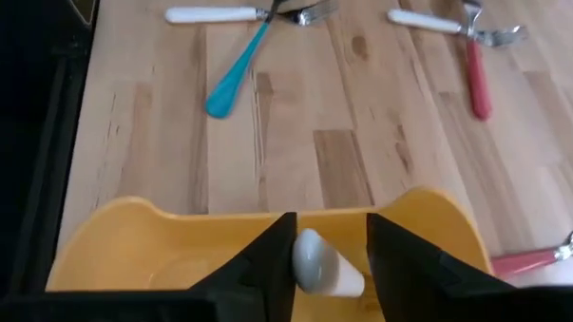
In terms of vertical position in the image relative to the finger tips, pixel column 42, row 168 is further up.
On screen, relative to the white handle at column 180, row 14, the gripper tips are lower.
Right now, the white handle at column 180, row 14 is 28.1 centimetres from the gripper tips.
